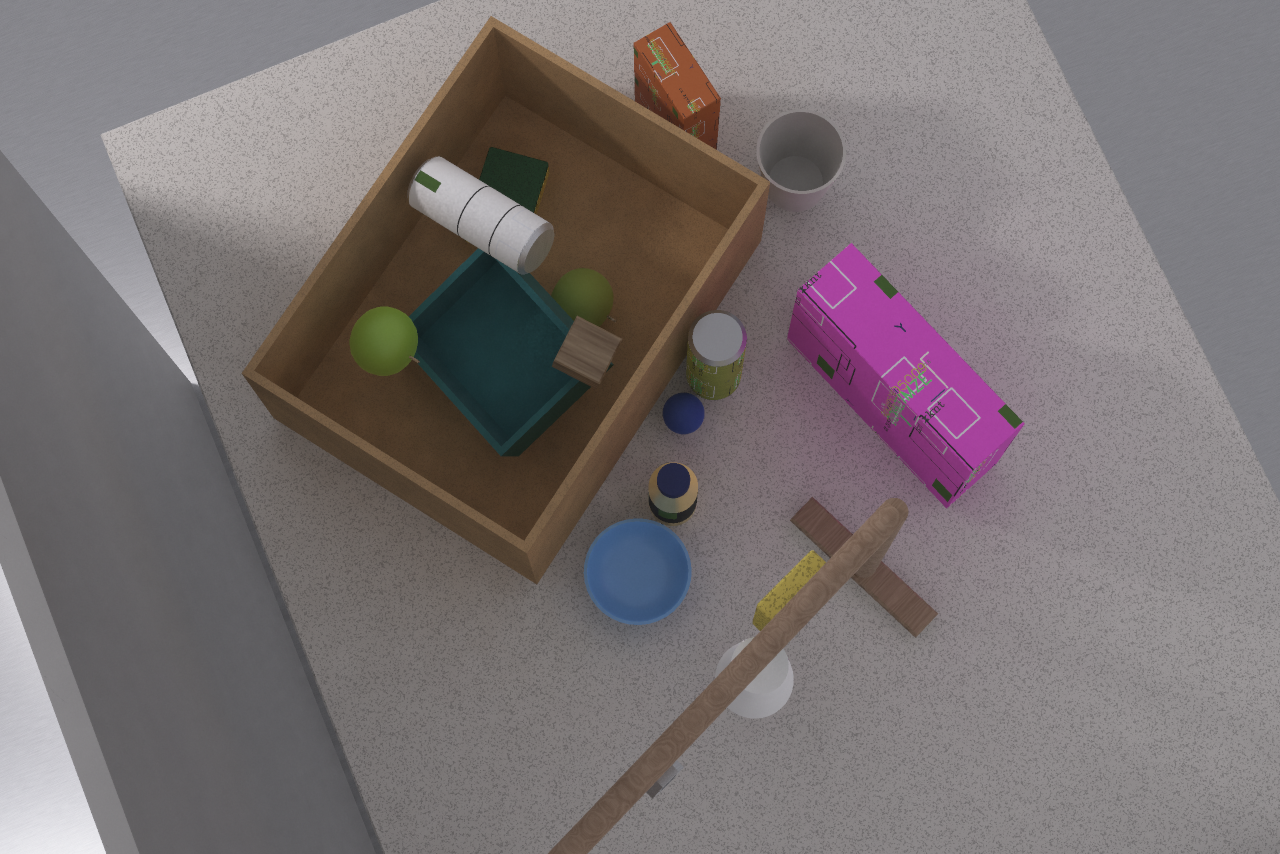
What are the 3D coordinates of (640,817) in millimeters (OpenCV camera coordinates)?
(0, 357, 2022)

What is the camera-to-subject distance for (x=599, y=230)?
2.148 meters

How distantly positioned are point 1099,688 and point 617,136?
0.685m

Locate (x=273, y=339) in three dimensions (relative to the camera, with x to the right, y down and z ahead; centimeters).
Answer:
(-32.4, -7.7, 195.1)

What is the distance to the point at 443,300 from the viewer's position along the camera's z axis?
81.03 inches

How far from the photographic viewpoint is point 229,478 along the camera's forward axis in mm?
3000

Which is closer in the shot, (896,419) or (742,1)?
(896,419)

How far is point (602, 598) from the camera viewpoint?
6.740 feet

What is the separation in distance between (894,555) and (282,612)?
1144 mm

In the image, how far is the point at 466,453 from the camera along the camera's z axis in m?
2.098

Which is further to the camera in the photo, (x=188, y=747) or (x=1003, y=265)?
(x=1003, y=265)

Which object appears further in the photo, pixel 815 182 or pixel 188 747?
pixel 815 182

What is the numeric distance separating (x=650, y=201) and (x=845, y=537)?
381mm

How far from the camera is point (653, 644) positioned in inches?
81.03

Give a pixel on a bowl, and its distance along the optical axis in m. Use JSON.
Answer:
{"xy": [637, 571], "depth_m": 2.070}

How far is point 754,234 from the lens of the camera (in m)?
2.080

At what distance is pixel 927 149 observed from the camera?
7.113 feet

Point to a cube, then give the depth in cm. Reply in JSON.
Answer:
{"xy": [586, 352], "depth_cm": 195.7}

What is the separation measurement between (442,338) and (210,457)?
87.8 centimetres
